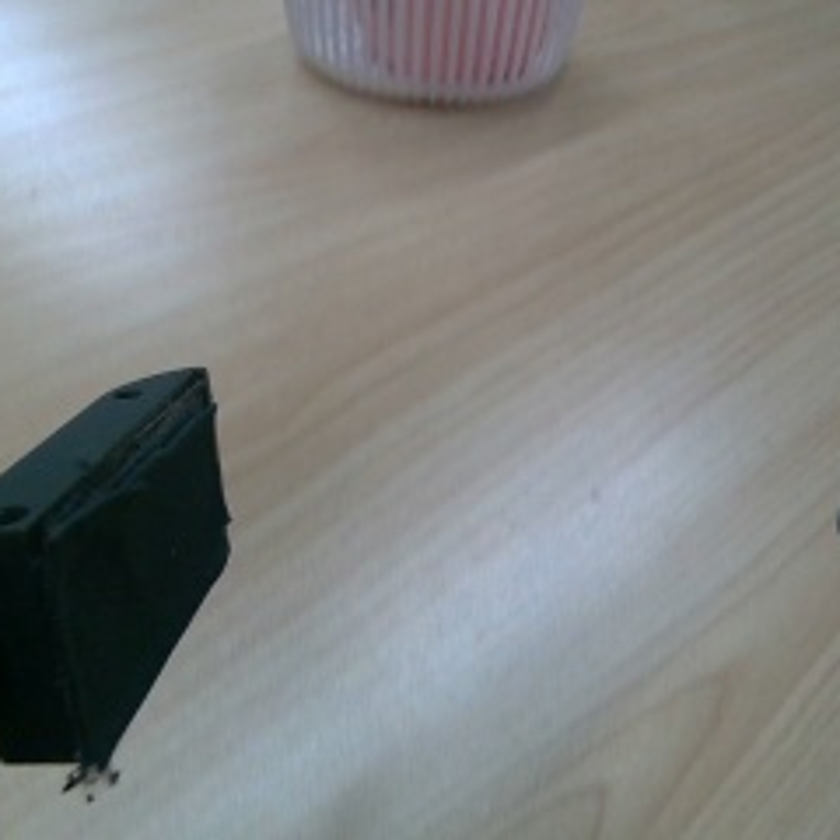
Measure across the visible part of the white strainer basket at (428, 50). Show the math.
Actual span: about 11.0 cm
Opposite edges: (299, 52), (565, 52)
Span in the image = 565 - 299 = 266 px
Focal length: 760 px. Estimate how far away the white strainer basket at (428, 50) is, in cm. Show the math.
Depth = focal length * actual span / span in the image = 760 * 11.0 / 266 = 31.4 cm
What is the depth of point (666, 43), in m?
0.370
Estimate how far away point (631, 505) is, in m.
0.203
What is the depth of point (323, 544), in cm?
18.8
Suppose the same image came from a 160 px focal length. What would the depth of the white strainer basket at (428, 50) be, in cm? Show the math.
Depth = focal length * actual span / span in the image = 160 * 11.0 / 266 = 6.6 cm
